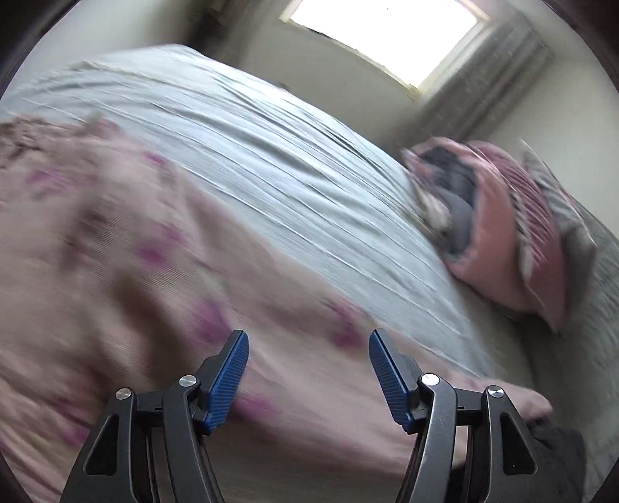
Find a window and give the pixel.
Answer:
[382, 35]

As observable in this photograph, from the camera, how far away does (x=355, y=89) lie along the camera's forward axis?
1531 mm

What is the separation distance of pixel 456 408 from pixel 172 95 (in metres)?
0.659

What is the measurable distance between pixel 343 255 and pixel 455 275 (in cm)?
39.4

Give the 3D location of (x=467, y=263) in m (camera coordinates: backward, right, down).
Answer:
(-0.519, 0.407, -0.020)

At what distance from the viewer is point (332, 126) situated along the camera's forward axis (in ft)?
2.683

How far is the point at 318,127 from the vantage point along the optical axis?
69.5cm

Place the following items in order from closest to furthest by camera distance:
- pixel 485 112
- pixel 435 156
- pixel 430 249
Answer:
pixel 430 249
pixel 435 156
pixel 485 112

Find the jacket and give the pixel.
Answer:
(115,252)

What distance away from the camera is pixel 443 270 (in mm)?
498

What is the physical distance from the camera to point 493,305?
1.956 ft

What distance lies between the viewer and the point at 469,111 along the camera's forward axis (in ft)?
4.256

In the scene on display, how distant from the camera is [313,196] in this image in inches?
14.86

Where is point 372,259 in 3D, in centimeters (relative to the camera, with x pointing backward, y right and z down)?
(-35.7, 9.5, -1.8)

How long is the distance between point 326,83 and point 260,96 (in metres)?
1.370

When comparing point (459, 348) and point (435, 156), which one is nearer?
point (459, 348)

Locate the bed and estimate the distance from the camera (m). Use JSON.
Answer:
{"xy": [290, 154], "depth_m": 0.434}

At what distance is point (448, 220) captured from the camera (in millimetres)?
587

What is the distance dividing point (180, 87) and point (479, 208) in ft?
2.817

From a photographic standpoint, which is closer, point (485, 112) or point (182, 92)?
point (182, 92)
